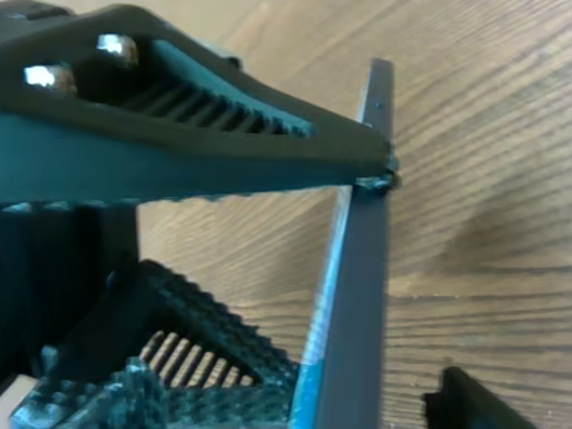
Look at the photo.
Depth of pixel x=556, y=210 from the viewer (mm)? Pixel x=556, y=210 sits about 196mm away.
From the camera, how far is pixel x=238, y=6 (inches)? Close to 22.9in.
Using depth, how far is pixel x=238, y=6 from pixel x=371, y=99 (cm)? About 50.1cm, straight-line.
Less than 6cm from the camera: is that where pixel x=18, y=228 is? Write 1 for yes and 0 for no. 0
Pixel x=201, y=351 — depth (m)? Depth: 0.155m.
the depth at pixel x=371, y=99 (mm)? Around 139mm.
